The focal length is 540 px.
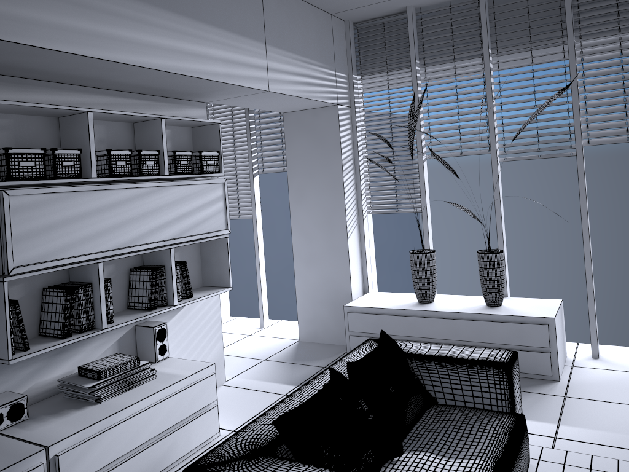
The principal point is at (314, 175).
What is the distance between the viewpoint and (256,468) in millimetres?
1886

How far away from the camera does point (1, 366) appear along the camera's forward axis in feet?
9.13

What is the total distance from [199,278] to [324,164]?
1627 millimetres

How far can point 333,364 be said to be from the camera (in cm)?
290

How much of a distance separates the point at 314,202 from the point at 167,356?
6.82 feet

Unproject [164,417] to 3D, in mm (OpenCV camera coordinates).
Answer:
(-819, 1318, 2953)

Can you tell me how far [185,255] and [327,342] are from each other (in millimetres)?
1835

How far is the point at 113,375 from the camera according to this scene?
2944 mm

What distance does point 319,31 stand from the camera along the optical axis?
15.6 ft

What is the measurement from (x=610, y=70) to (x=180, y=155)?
334 cm

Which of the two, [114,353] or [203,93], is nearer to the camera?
[114,353]

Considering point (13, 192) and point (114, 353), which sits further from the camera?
point (114, 353)

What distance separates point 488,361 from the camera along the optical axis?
279cm

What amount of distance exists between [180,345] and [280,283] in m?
8.65

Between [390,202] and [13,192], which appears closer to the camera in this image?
[13,192]

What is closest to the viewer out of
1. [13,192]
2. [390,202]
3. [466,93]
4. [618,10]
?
[13,192]

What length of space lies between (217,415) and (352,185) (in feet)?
8.09

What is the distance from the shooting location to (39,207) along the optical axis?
2.70 metres

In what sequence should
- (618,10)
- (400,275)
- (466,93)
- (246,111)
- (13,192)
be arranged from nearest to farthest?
(13,192), (618,10), (466,93), (246,111), (400,275)

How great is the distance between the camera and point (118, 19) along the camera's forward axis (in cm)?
283

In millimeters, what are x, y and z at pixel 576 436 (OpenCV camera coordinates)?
(1474, 1463, 3045)

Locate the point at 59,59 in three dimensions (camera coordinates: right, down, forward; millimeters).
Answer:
(-1257, -570, 2666)

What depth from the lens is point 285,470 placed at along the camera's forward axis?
1.86 meters
